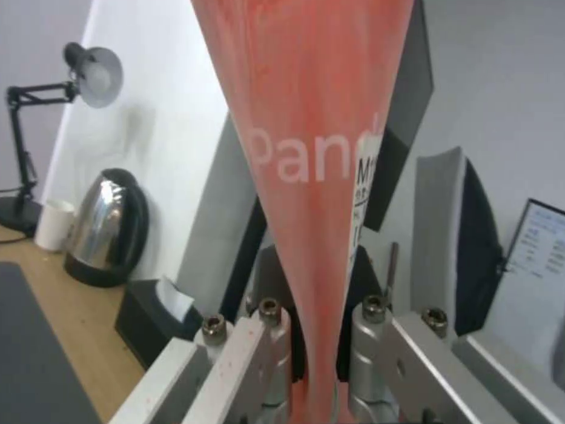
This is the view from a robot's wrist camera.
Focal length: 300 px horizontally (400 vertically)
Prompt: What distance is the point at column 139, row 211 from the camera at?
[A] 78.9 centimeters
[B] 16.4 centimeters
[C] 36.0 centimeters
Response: A

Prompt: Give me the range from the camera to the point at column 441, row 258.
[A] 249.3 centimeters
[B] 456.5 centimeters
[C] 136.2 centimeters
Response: C

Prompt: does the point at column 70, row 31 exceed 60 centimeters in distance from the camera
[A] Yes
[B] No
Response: A

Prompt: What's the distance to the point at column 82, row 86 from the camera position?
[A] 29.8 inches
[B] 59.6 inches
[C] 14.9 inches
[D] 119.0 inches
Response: A

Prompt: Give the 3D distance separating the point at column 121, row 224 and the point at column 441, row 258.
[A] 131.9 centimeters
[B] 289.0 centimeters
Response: A

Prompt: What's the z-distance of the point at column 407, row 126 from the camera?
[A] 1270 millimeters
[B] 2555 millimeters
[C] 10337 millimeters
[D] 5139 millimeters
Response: A

